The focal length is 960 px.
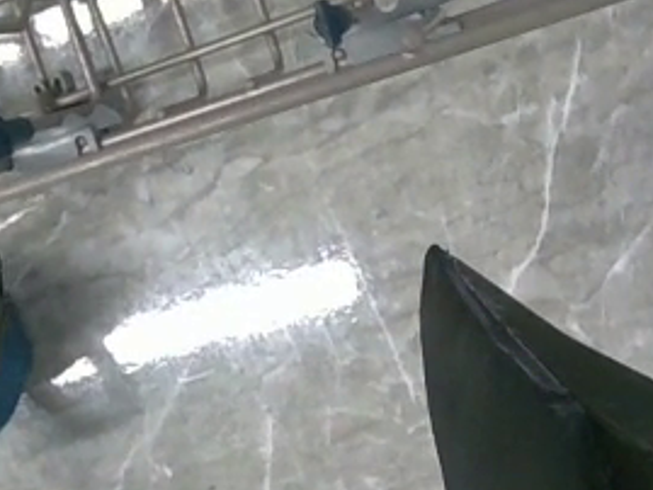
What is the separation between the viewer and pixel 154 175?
380mm

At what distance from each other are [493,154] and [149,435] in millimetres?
188

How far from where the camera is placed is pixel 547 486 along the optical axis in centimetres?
8.9

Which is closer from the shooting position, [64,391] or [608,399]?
[608,399]

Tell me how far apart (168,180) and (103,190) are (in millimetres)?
29

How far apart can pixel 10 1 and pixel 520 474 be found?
33.3 cm

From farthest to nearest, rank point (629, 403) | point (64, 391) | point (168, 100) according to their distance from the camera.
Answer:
point (64, 391) → point (168, 100) → point (629, 403)

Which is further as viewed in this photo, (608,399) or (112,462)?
(112,462)

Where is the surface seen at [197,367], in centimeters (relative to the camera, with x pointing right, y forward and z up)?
(-5.4, 40.1, -5.1)

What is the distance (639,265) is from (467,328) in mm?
261

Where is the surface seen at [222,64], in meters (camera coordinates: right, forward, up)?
(-0.041, 0.364, 0.070)

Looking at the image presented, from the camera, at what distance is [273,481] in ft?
1.344

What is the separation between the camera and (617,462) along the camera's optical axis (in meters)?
0.077

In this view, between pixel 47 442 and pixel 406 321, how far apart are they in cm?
17.1

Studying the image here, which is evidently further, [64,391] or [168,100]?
[64,391]

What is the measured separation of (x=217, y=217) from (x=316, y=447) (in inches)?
4.10

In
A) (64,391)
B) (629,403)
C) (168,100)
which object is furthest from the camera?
(64,391)

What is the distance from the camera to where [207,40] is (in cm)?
36.1

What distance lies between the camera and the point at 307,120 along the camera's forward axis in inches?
14.34

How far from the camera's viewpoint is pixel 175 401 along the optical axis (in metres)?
0.407

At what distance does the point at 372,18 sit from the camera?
0.238m

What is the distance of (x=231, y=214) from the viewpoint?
0.379 metres

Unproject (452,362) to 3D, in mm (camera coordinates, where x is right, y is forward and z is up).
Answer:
(16, 126, -15)
